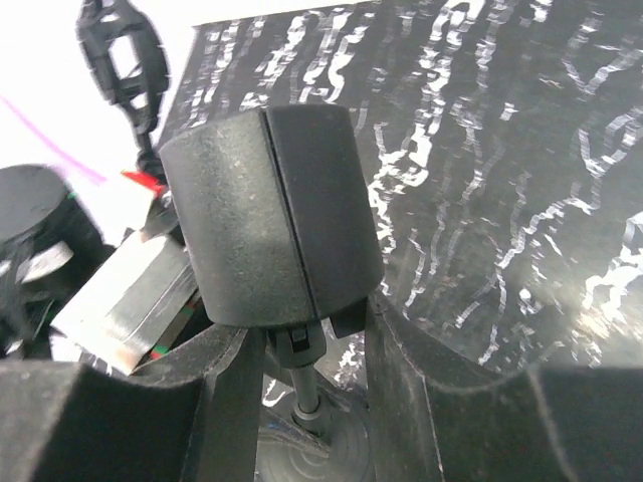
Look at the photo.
Operator: From where this photo was taken, how far away is the spot at (72, 282)? No need to be exact.
Robot: 208 millimeters
Operator: From where this photo was taken, how far away is the spot at (95, 130)? No need to be exact.
Robot: 691 millimeters
Operator: From where this photo was taken, how far away is the spot at (386, 88)? No need to be exact.
Robot: 437 millimeters
Operator: From where this photo was taken, how far away is the spot at (597, 180)? No need to be exact.
Robot: 299 millimeters
Operator: From where this photo was taken, how far away is the spot at (546, 149)? No need to be exact.
Robot: 326 millimeters
Operator: From where this photo was taken, how far away is the spot at (524, 239)? No need to be exact.
Robot: 321 millimeters
